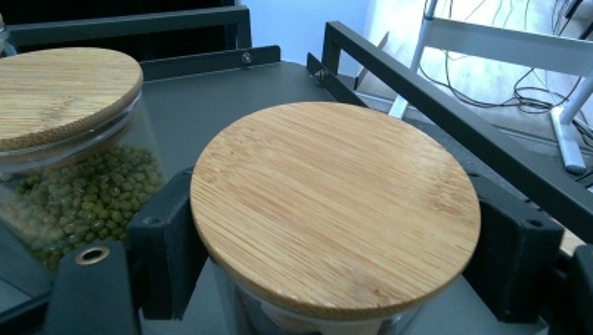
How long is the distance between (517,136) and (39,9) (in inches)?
77.36

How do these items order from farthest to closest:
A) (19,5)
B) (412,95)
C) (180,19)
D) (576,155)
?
(576,155), (19,5), (180,19), (412,95)

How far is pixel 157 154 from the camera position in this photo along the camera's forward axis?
0.139 metres

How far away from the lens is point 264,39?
1.762 metres

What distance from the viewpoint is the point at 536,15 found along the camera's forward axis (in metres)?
2.210

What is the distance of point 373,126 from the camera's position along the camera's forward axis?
0.081 m

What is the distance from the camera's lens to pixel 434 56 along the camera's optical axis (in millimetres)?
2009

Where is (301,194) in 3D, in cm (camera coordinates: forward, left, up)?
(6.2, -0.1, -0.5)

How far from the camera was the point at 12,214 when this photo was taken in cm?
11.1

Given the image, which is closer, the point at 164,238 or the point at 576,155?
the point at 164,238

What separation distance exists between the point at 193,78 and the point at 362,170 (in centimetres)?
27.0

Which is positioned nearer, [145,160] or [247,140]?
[247,140]

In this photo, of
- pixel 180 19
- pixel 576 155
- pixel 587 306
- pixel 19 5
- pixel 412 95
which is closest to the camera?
pixel 587 306

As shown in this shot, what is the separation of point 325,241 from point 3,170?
103mm

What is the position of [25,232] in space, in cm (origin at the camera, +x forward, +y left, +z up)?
(11.7, 10.0, -2.4)

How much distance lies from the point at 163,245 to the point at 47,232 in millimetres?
82

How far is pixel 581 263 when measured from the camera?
2.30 inches

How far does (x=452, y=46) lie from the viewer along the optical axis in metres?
1.524

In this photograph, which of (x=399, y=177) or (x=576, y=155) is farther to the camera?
(x=576, y=155)

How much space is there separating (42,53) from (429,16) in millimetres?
1640

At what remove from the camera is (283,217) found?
0.187ft

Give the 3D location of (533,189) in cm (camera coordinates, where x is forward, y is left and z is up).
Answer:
(13.3, -9.9, -0.9)

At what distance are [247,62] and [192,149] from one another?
0.431ft
